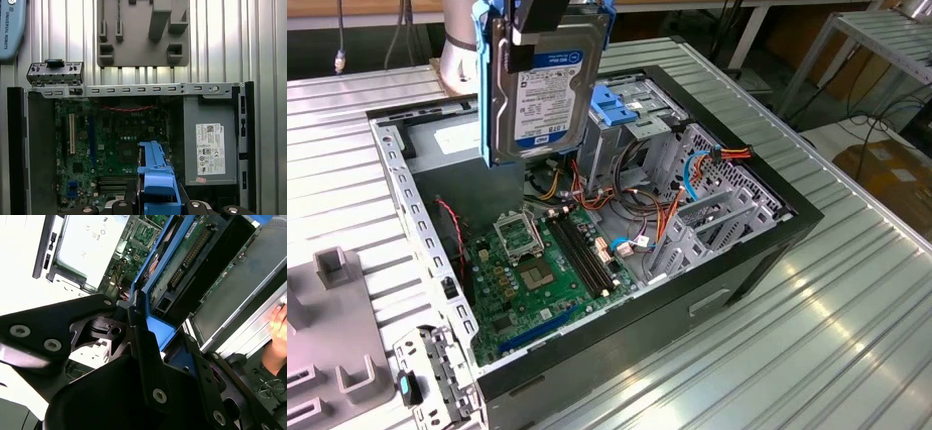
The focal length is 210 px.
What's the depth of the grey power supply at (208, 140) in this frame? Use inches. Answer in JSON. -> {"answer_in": 12.3}
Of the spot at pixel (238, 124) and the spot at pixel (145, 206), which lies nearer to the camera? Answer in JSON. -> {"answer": "spot at pixel (145, 206)"}
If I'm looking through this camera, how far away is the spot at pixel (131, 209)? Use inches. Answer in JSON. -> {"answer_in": 4.0}
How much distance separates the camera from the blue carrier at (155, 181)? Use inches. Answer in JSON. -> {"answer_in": 4.8}
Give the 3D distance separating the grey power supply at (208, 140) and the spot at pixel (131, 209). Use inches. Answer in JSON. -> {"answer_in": 9.3}
